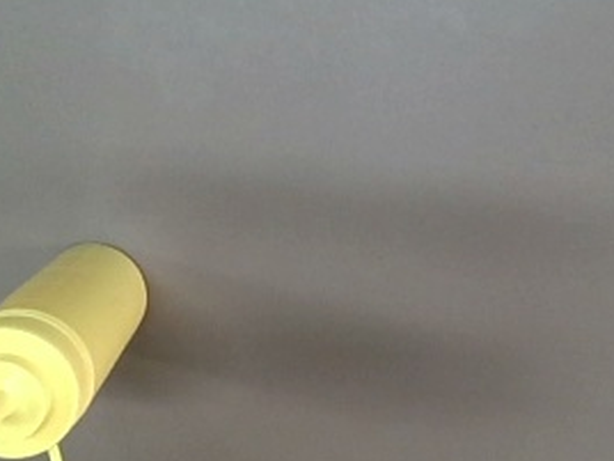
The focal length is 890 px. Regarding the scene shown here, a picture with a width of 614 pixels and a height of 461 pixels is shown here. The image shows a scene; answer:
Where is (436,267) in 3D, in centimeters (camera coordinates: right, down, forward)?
(7.9, 2.2, 53.5)

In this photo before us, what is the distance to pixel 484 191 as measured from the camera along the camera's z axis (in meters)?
0.525

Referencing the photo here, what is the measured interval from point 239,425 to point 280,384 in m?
0.038

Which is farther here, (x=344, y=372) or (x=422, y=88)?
(x=344, y=372)

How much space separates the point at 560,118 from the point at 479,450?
0.213 m

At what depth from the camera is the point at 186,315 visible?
0.549 metres

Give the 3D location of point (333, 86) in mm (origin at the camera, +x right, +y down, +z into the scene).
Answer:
(16, -84, 517)

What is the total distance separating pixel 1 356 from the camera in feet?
1.266

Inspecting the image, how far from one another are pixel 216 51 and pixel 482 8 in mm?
155

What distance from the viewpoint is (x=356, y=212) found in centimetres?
53.1

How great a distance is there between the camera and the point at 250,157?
0.527 m

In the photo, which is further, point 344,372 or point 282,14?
point 344,372

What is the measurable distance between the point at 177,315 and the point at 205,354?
30 millimetres

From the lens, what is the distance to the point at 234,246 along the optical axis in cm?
53.9

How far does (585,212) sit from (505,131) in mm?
69

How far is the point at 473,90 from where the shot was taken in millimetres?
514

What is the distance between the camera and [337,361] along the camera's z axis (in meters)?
0.550

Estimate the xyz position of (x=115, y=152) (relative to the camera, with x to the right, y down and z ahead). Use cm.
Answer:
(-11.3, -4.6, 53.1)

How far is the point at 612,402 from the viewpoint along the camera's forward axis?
0.547 metres

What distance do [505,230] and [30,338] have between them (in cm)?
28.0
